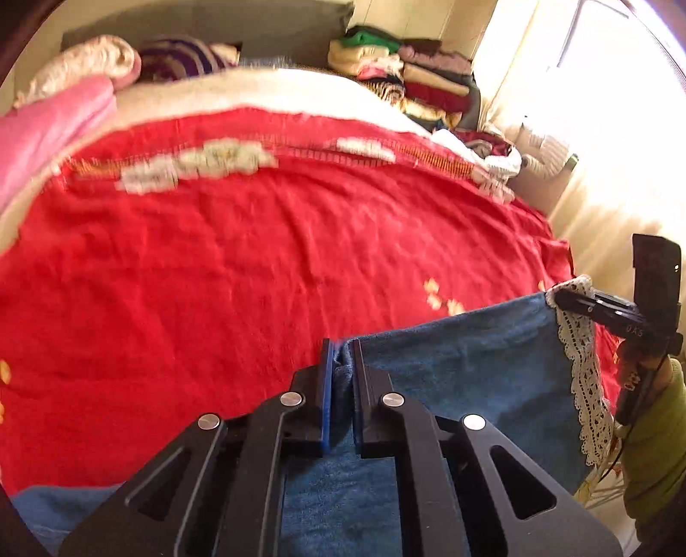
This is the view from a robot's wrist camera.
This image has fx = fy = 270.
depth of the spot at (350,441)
11.1 cm.
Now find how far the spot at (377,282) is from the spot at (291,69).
158.0 cm.
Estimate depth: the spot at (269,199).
24.2 cm.
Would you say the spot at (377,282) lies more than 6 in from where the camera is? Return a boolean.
True
